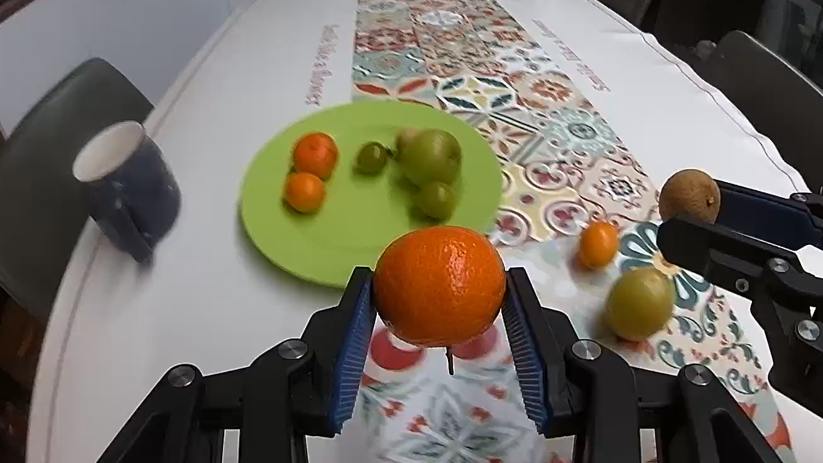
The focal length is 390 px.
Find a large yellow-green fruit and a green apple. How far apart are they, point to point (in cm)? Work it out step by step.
Large yellow-green fruit: at (639, 301), depth ≈ 20.7 cm
Green apple: at (430, 156), depth ≈ 29.5 cm
Gap in the image plane ≈ 15.9 cm
Depth gap = 29.5 − 20.7 = 8.8 cm
Distance = √(gap in the image plane² + depth gap²) = √(15.9² + 8.8²) = 18.2 cm
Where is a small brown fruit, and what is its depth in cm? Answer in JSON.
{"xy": [688, 193], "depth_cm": 12.3}
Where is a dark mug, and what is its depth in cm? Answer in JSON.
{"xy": [123, 173], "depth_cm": 22.2}
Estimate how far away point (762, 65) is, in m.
0.448
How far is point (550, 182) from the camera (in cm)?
34.2
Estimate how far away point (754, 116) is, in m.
0.460
